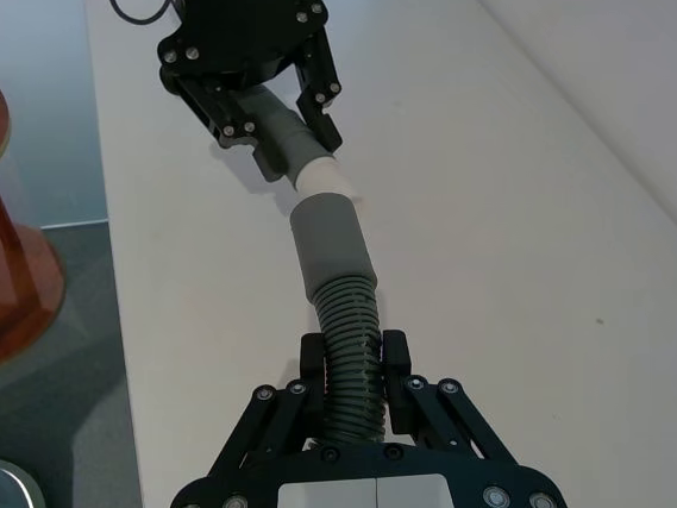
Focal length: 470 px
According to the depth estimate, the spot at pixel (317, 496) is 102 mm from the camera.
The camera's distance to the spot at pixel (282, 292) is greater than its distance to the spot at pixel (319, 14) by 82 mm.
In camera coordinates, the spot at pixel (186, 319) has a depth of 287 mm.
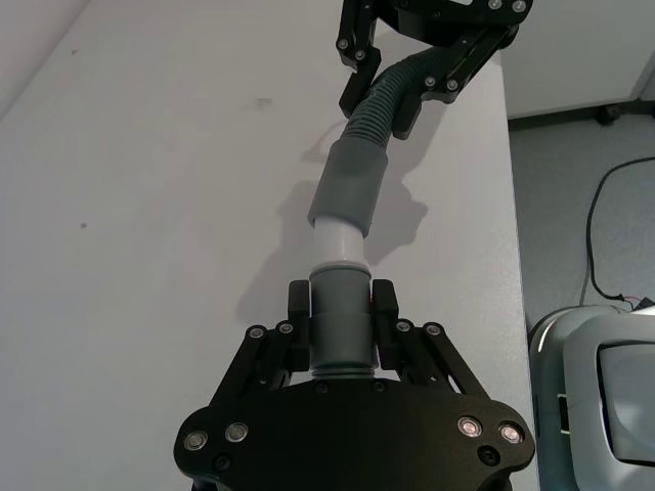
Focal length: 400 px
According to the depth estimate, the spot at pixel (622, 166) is 1042 mm from the camera.
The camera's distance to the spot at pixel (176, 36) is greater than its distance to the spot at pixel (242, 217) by 187 mm.
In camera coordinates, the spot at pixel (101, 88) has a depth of 461 mm.
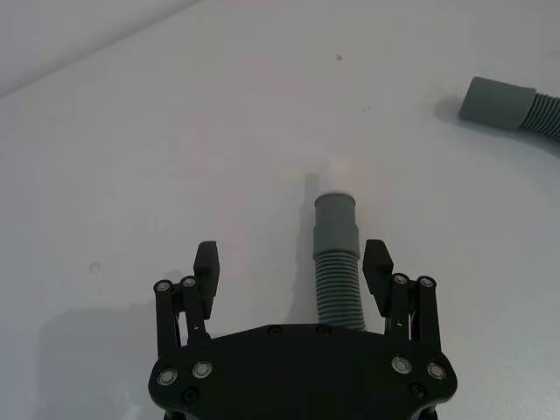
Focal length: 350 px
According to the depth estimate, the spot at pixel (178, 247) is 238 mm from the camera.
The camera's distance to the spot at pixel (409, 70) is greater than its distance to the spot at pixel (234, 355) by 214 mm.
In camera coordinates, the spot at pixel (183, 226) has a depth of 246 mm.
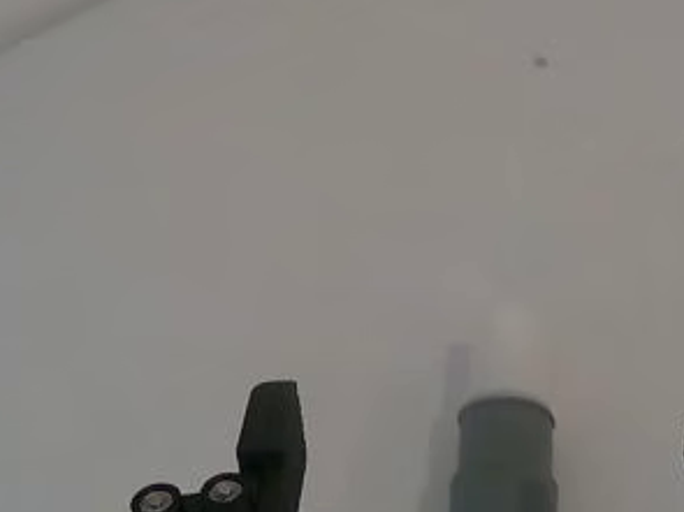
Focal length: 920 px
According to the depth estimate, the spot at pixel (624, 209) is 307 mm from the camera.
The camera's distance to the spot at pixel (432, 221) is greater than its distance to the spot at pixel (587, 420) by 59 mm.
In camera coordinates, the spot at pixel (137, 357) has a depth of 313 mm.
